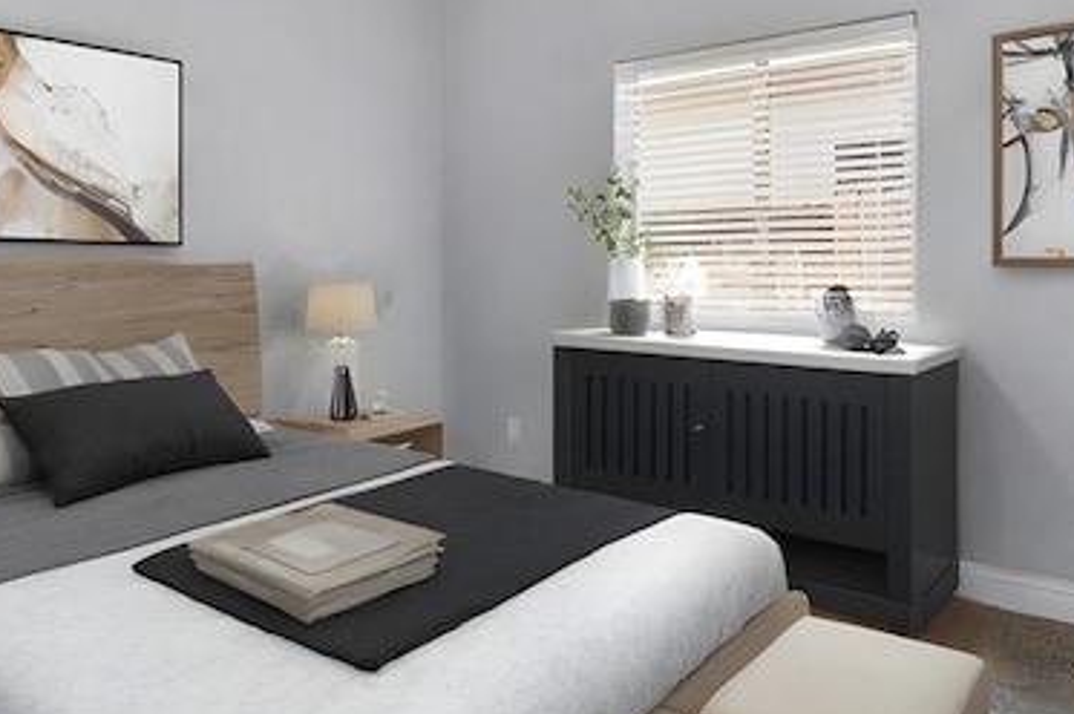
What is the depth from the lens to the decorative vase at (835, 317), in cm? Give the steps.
Edge pixels: (829, 285), (839, 341)
Actual size across the line of sight ≈ 20.4 cm
Size in pixels = sqrt((839 - 829)^2 + (341 - 285)^2) = 57 px
Focal length ≈ 860 px
Depth = focal length * actual size / size in pixels = 860 * 20.4 / 57 = 307.8 cm
